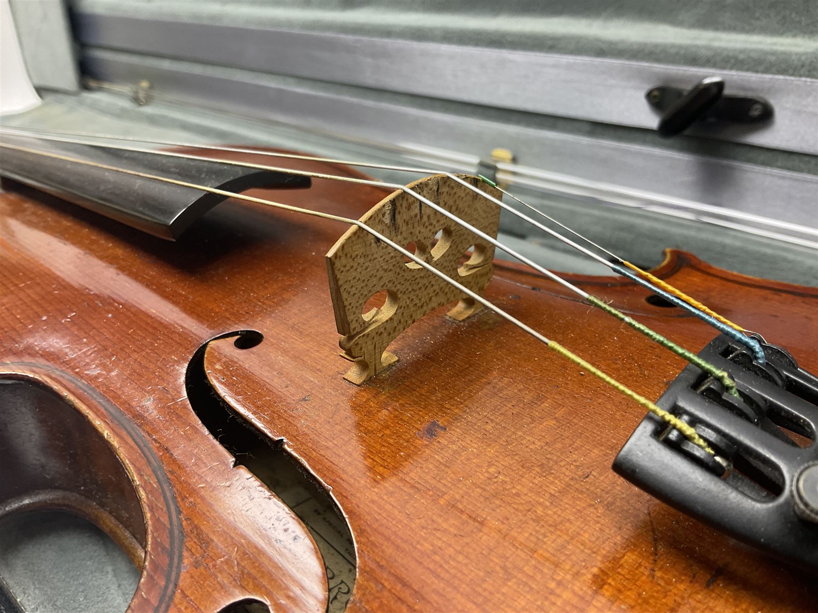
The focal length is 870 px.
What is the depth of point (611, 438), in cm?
13.2
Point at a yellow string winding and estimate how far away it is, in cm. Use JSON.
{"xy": [635, 398], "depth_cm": 11.4}
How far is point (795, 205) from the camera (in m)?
0.199
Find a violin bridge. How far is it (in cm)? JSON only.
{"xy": [403, 276], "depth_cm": 14.3}
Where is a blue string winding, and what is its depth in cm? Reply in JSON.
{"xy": [698, 313], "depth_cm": 12.9}
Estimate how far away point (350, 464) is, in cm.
13.0
